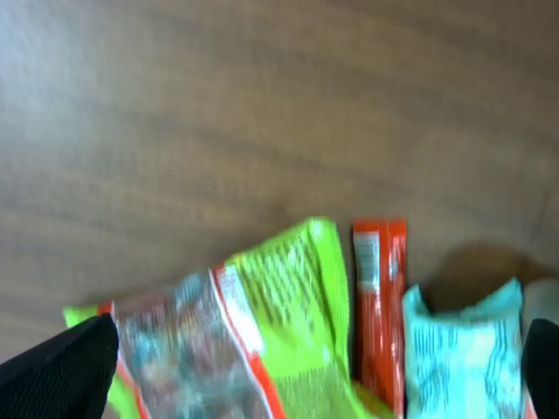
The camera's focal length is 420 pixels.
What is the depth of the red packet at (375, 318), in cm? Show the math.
Actual size ≈ 2.7 cm
Opposite edges: (357, 318), (401, 318)
Size in pixels = 401 - 357 = 44 px
Depth = focal length * actual size / size in pixels = 420 * 2.7 / 44 = 25.8 cm
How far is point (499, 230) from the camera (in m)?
0.281
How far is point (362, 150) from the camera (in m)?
0.267
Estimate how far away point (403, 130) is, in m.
0.269
